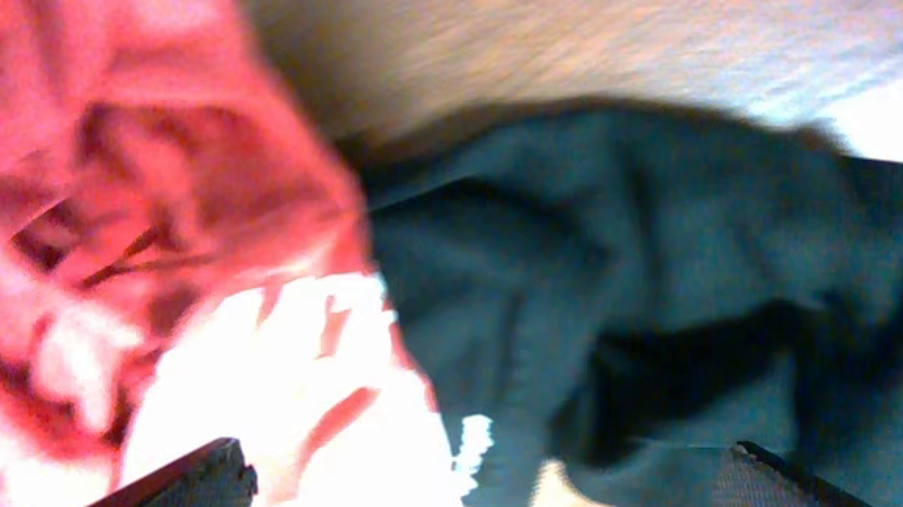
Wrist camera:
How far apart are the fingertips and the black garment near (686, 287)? 12.4 cm
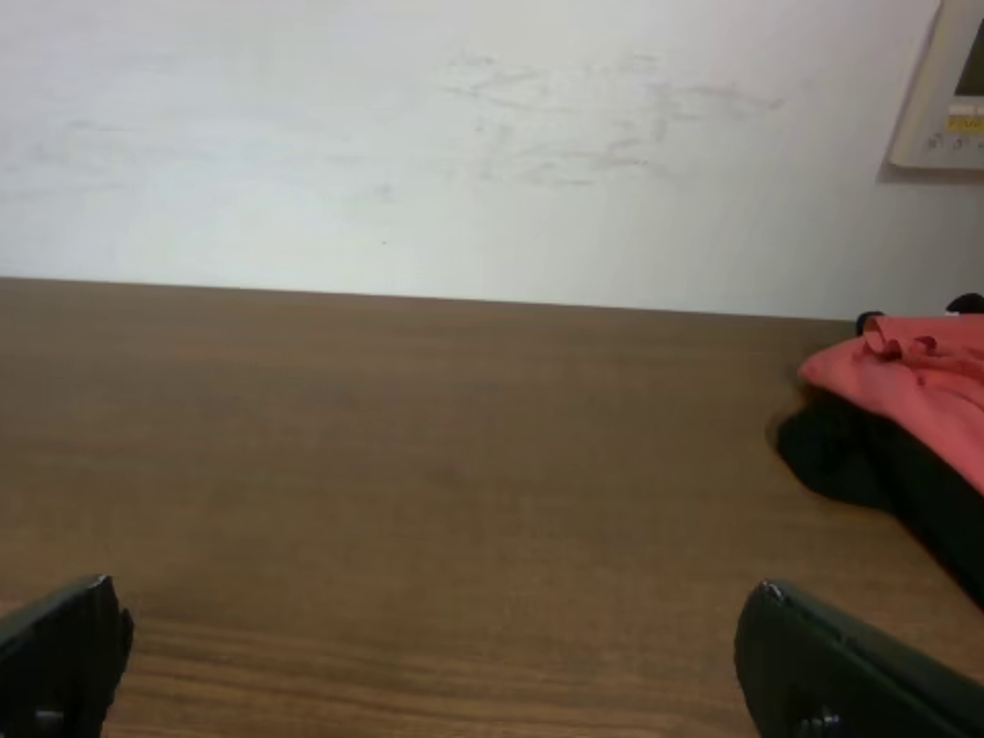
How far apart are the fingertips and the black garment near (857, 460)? 39.9 cm
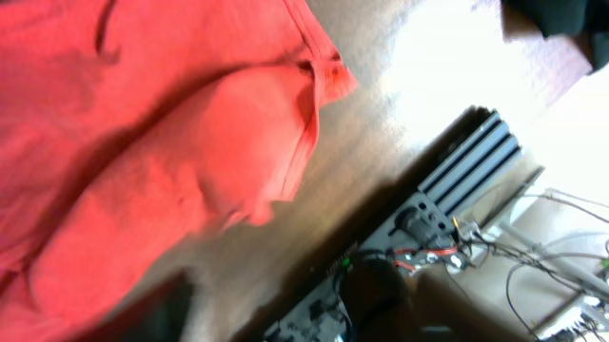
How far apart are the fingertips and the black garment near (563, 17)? 31.4 cm
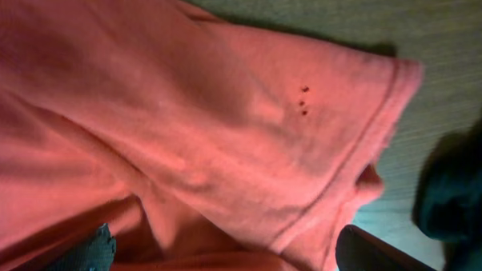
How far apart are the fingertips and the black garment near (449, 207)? 20.4 cm
